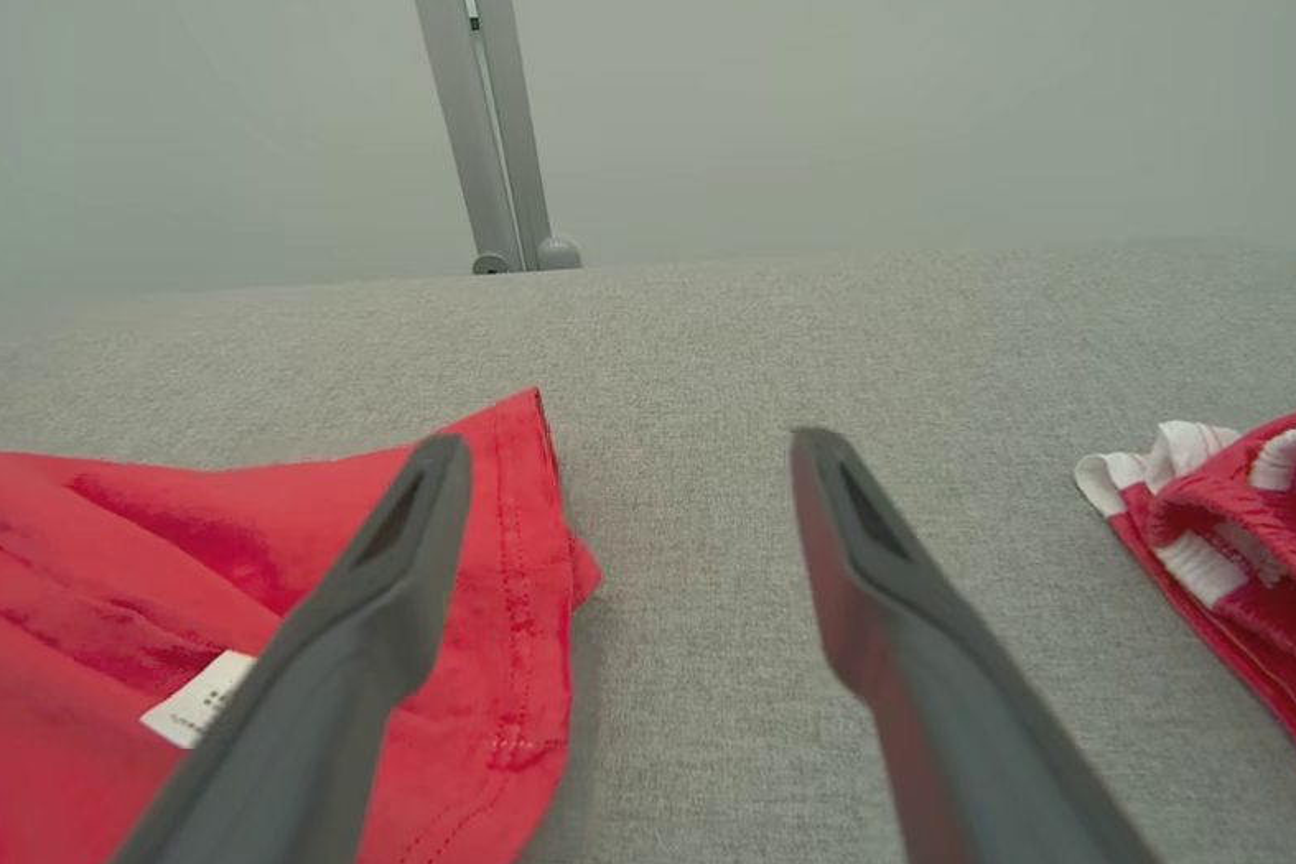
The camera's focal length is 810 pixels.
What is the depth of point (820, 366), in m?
0.321
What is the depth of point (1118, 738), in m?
0.188
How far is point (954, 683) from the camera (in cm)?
7.3
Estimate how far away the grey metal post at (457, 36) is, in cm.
66.2
